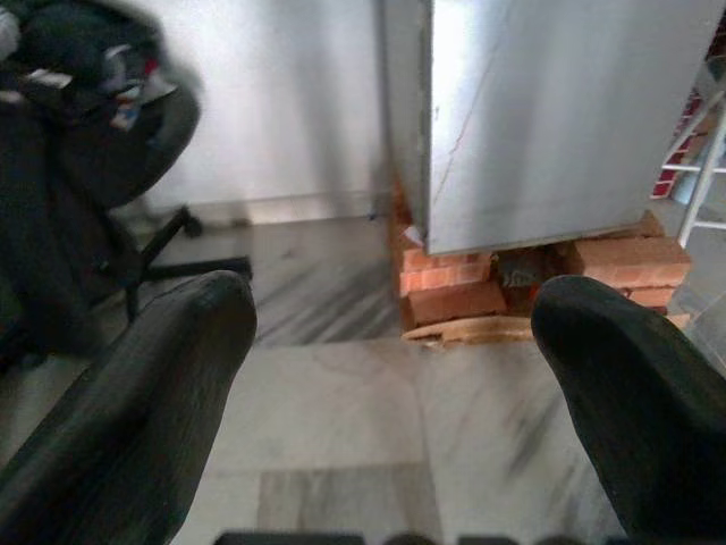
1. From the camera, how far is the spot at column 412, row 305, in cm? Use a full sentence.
Looking through the camera, the spot at column 412, row 305 is about 99.2cm away.
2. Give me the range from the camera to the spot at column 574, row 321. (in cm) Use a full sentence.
The spot at column 574, row 321 has a depth from the camera of 8.8cm.
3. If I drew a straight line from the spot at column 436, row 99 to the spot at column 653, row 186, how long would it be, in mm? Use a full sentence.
The segment joining the spot at column 436, row 99 and the spot at column 653, row 186 has a length of 473mm.
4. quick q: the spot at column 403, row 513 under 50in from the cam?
Yes
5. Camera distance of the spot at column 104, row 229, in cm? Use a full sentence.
The camera sees the spot at column 104, row 229 at a depth of 74.6cm.
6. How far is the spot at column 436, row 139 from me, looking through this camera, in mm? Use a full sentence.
The spot at column 436, row 139 is at a depth of 732mm.
